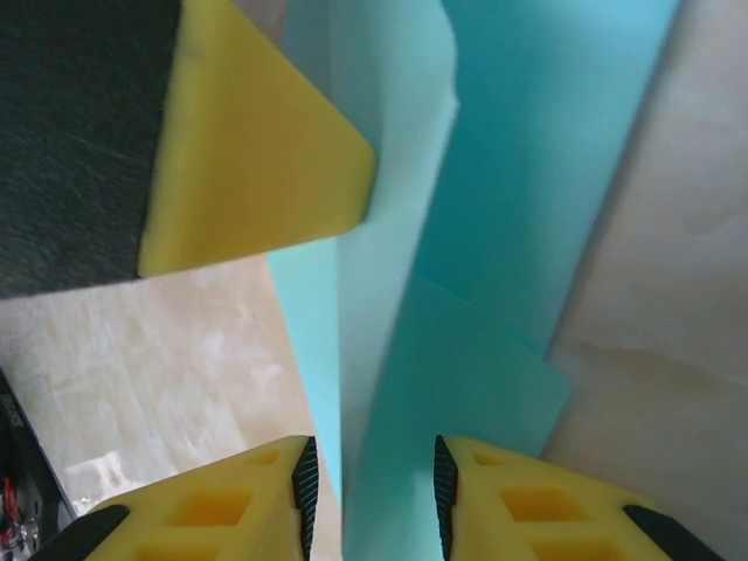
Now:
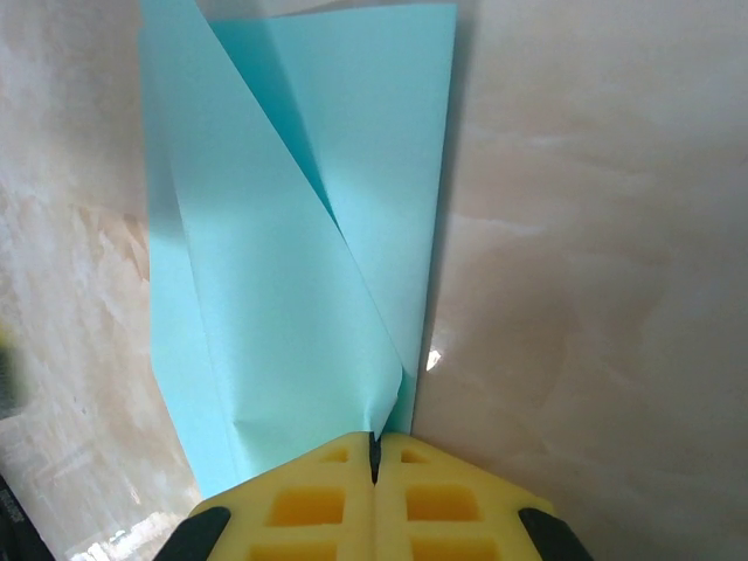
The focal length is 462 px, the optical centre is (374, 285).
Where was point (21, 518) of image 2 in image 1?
[20, 423]
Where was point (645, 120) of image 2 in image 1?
out of view
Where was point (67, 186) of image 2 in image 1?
hidden
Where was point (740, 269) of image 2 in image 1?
out of view
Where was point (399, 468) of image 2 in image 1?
on the gripper
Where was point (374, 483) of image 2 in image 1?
on the gripper
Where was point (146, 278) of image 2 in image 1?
hidden
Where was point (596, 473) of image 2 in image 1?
out of view
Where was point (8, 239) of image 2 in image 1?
hidden
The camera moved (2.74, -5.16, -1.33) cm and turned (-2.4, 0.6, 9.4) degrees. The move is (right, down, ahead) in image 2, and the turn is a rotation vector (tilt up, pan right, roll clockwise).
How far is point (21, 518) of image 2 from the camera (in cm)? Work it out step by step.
Same point in image 1: (20, 423)
Lens distortion: small
With the camera's turn undone = (20, 423) rotated by (2.4, -0.6, -9.4) degrees = (43, 459)
Shift in y = 459 - 518 = -59 px
Pixels from centre = 459 - 285 = 174 px
Depth = (focal length * move down - pixels from centre * move ahead) / shift = (462 * (-5.16) - 174 * (-1.33)) / (-59) = (-2383.92 - (-231.42)) / (-59) = -2152.5 / (-59) = 36.5 cm
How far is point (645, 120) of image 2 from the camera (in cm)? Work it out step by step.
Same point in image 1: out of view, so can't triangulate
Depth: about 5.5 cm
